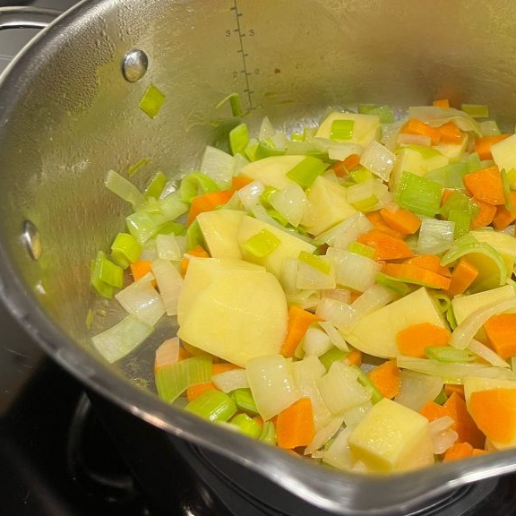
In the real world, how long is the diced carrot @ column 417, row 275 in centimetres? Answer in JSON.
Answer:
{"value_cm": 2.6}
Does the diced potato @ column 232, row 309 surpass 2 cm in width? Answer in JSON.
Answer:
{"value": true}
